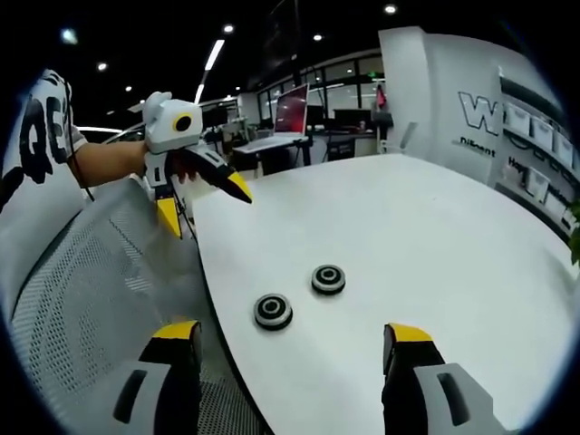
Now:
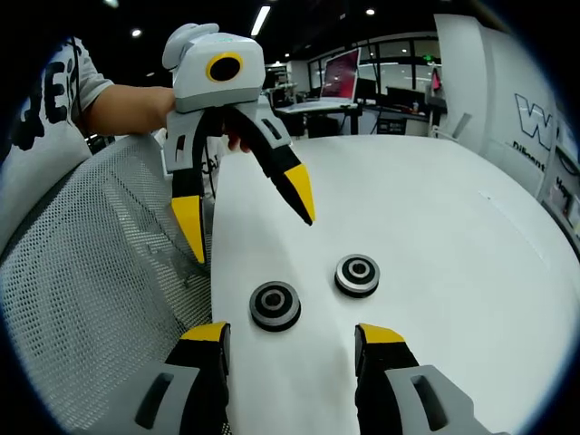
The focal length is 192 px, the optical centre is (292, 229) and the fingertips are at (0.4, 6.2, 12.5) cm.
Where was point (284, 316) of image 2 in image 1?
[281, 317]
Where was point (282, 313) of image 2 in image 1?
[279, 314]
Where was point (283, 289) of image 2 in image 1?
[277, 298]
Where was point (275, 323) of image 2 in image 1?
[275, 322]
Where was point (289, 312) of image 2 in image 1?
[284, 313]
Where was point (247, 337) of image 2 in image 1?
[255, 338]
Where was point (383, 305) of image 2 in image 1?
[353, 299]
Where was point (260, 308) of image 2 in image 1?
[262, 313]
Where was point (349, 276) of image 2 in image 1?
[322, 280]
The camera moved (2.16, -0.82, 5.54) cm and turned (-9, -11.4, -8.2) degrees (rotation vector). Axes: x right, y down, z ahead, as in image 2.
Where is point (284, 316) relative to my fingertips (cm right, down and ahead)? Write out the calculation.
Same point in image 1: (281, 317)
Lens distortion: small
Corrected for the turn = (281, 317) rotated by (9, 11.4, 8.2) degrees = (309, 283)
Shift in y = 283 − 316 = -33 px
Pixels from centre = 283 − 229 = 54 px
Depth = (focal length × move down − pixels from centre × move ahead) ÷ shift = (192 × (-0.82) − 54 × 5.54) ÷ (-33) = (-157.44 − 299.16) ÷ (-33) = -456.6 ÷ (-33) = 13.8 cm
Right of the camera ≈ -0.6 cm
Down from the camera ≈ 6.7 cm
From the fingertips = (right, down, depth) − fingertips = (-0.6, 6.7, 13.8) − (0.4, 6.2, 12.5) = (-1.0, 0.5, 1.3) cm
Would closing now pinch that exact spot? maybe
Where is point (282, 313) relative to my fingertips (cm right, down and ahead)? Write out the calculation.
Same point in image 1: (279, 314)
Lens distortion: small
Corrected for the turn = (279, 314) rotated by (9, 11.4, 8.2) degrees = (308, 280)
Shift in y = 280 − 313 = -33 px
Pixels from centre = 280 − 229 = 51 px
Depth = (focal length × move down − pixels from centre × move ahead) ÷ shift = (192 × (-0.82) − 51 × 5.54) ÷ (-33) = (-157.44 − 282.54) ÷ (-33) = -439.98 ÷ (-33) = 13.3 cm
Right of the camera ≈ -0.7 cm
Down from the camera ≈ 6.2 cm
From the fingertips = (right, down, depth) − fingertips = (-0.7, 6.2, 13.3) − (0.4, 6.2, 12.5) = (-1.1, 0.0, 0.8) cm
Would closing now pinch that exact spot? maybe
